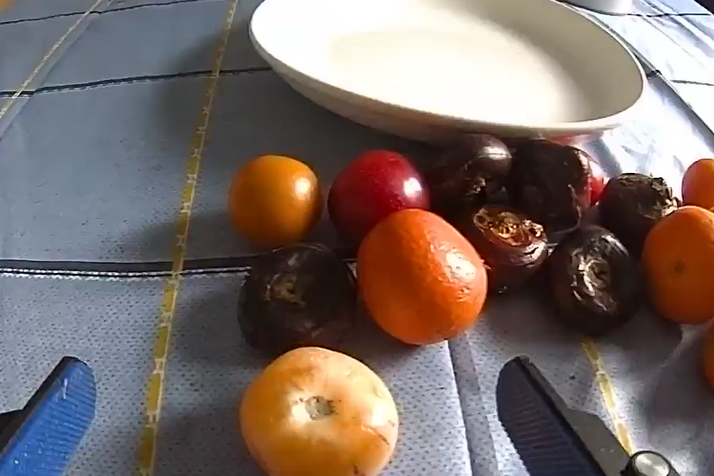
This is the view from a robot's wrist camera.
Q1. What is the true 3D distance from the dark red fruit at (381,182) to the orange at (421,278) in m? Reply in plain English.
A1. Looks like 0.05 metres.

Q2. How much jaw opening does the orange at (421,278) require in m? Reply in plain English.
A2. About 0.04 metres.

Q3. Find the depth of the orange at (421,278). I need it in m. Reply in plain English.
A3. Looks like 0.14 metres.

